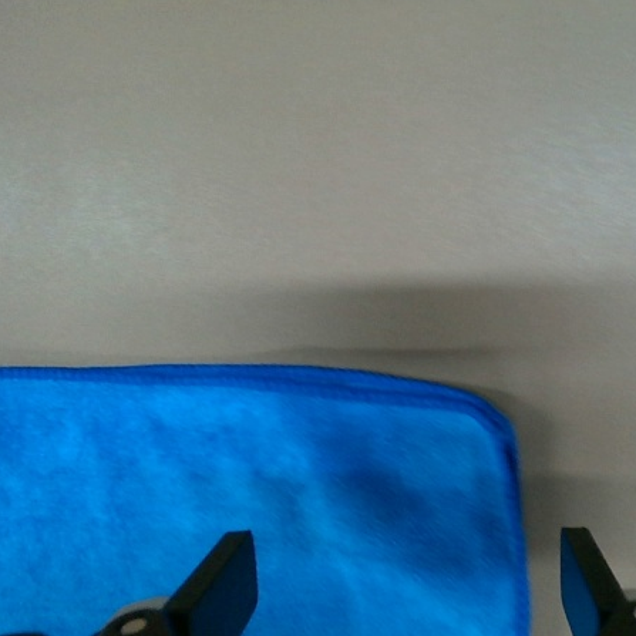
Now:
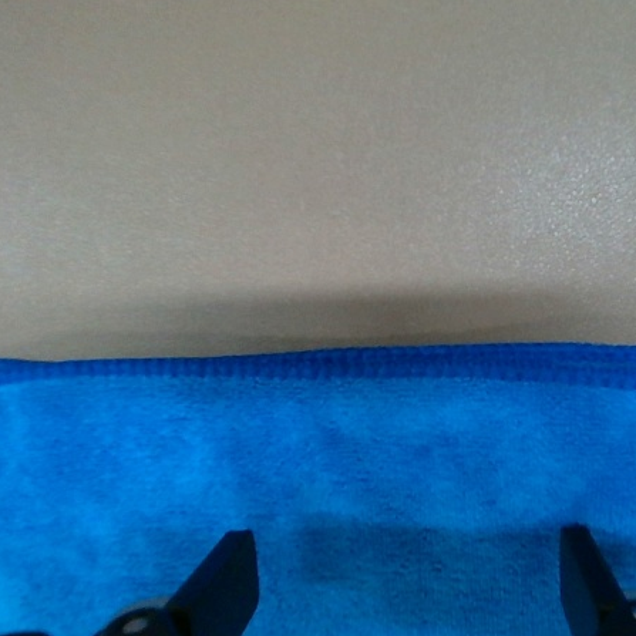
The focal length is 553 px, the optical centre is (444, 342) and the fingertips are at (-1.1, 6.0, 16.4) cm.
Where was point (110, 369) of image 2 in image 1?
[14, 374]
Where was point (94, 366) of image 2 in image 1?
[3, 371]
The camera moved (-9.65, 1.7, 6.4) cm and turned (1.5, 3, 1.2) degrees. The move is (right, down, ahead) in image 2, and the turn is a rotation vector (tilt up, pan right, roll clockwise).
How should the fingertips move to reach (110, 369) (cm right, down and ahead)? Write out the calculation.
In image 1: (14, 374)
Lens distortion: small
Without the rotation = (14, 374) rotated by (-1.5, -3, -1.2) degrees = (-35, 400)
Parallax in x = -35 − 110 = -145 px
Pixels from centre = -35 − 444 = -479 px
Depth = (focal length × move right − pixels from centre × move ahead) ÷ parallax = (553 × (-9.65) − (-479) × 6.4) ÷ (-145) = (-5336.45 − (-3065.6)) ÷ (-145) = -2270.85 ÷ (-145) = 15.7 cm
Right of the camera = (x − centre x) × depth ÷ focal length = (110 − 444) × 15.7 ÷ 553 = -9.5 cm
Down from the camera = (y − centre y) × depth ÷ focal length = (369 − 342) × 15.7 ÷ 553 = 0.8 cm
Offset = (right, down, depth) − fingertips = (-9.5, 0.8, 15.7) − (-1.1, 6.0, 16.4) = (-8.4, -5.2, -0.7) cm
Between the fingers? no
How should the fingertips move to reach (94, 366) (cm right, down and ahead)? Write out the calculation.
In image 1: (3, 371)
Lens distortion: small
Without the rotation = (3, 371) rotated by (-1.5, -3, -1.2) degrees = (-47, 397)
Parallax in x = -47 − 94 = -141 px
Pixels from centre = -47 − 444 = -491 px
Depth = (focal length × move right − pixels from centre × move ahead) ÷ parallax = (553 × (-9.65) − (-491) × 6.4) ÷ (-141) = (-5336.45 − (-3142.4)) ÷ (-141) = -2194.05 ÷ (-141) = 15.6 cm
Right of the camera = (x − centre x) × depth ÷ focal length = (94 − 444) × 15.6 ÷ 553 = -9.9 cm
Down from the camera = (y − centre y) × depth ÷ focal length = (366 − 342) × 15.6 ÷ 553 = 0.7 cm
Offset = (right, down, depth) − fingertips = (-9.9, 0.7, 15.6) − (-1.1, 6.0, 16.4) = (-8.8, -5.3, -0.8) cm
Between the fingers? no
